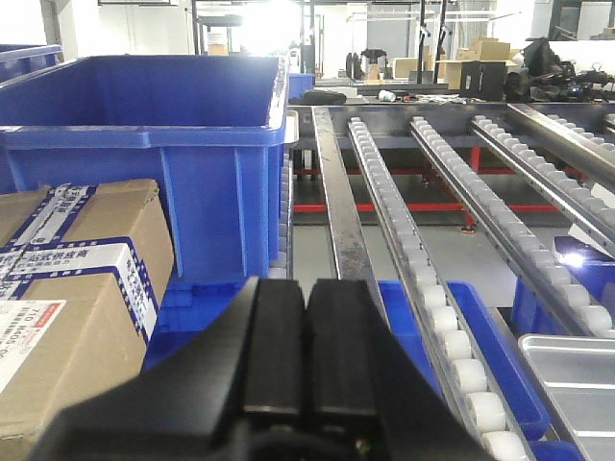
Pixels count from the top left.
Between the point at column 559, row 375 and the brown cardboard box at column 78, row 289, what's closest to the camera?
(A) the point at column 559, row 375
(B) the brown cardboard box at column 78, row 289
B
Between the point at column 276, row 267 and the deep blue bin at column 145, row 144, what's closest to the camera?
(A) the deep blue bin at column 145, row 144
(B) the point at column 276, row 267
A
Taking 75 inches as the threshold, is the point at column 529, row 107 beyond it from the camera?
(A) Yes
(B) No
B
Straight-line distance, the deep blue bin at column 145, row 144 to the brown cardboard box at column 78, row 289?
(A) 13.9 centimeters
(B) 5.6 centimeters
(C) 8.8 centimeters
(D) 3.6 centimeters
A
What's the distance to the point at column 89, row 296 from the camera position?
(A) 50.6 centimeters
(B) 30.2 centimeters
B
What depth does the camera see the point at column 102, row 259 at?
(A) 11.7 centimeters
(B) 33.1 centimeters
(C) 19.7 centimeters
B
